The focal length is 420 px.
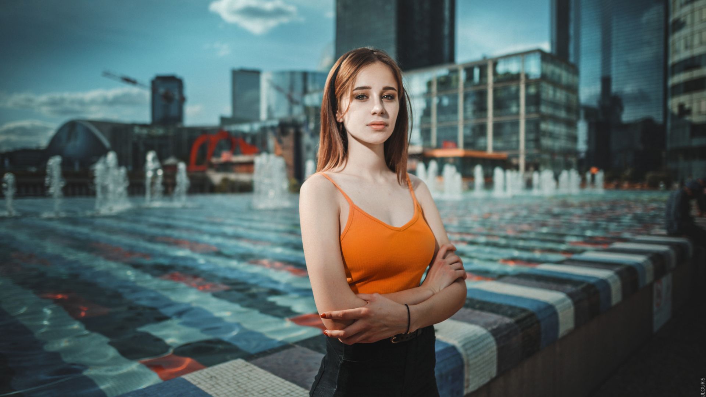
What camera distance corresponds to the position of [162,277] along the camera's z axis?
14.4 feet

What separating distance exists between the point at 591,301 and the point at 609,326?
17.9 inches

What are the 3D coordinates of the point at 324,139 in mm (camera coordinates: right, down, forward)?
(-78, -159, 1133)

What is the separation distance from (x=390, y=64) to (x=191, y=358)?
203cm

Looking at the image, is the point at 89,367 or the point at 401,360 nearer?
the point at 401,360

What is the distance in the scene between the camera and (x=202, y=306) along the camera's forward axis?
339 centimetres

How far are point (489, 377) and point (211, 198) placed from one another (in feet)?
77.3

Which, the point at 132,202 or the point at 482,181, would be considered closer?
the point at 132,202

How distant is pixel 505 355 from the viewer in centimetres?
172

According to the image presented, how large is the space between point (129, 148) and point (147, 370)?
2248 inches

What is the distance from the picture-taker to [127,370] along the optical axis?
7.14 ft

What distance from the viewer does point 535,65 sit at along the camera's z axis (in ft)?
139

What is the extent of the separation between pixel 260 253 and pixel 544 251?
12.6ft

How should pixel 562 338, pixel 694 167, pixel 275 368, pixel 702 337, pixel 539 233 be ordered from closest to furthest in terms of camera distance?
pixel 275 368, pixel 562 338, pixel 702 337, pixel 539 233, pixel 694 167

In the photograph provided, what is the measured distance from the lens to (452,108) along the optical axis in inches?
1948

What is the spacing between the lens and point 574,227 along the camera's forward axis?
823cm

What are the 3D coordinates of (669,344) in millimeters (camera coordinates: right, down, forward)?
(2363, 1089, 3121)

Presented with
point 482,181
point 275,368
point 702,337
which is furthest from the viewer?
point 482,181

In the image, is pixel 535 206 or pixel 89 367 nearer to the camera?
pixel 89 367

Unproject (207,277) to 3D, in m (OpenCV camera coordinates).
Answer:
(-1.53, 0.83, 4.38)

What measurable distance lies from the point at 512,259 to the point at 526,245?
1.26 m

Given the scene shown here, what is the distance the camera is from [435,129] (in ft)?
168

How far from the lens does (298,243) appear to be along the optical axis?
6.66 metres
